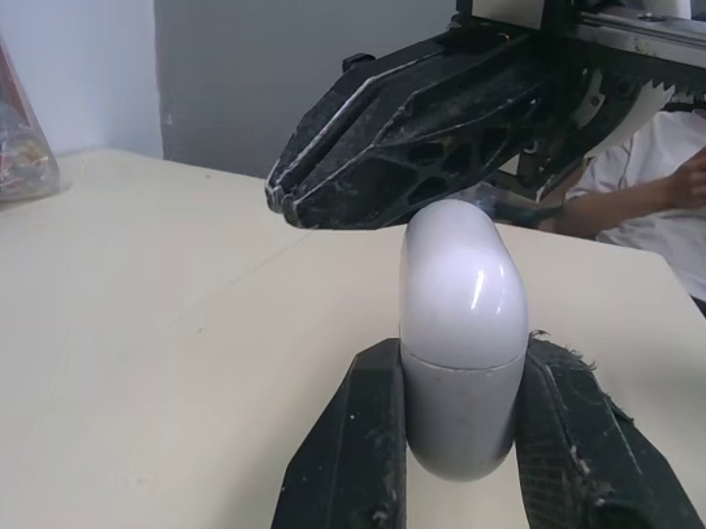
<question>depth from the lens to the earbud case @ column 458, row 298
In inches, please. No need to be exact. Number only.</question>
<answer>3</answer>
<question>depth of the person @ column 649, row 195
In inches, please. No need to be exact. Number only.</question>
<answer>37</answer>
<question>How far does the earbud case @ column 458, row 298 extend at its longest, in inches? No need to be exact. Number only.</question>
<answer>2</answer>
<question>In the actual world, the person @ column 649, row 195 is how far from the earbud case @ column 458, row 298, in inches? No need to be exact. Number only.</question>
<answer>39</answer>
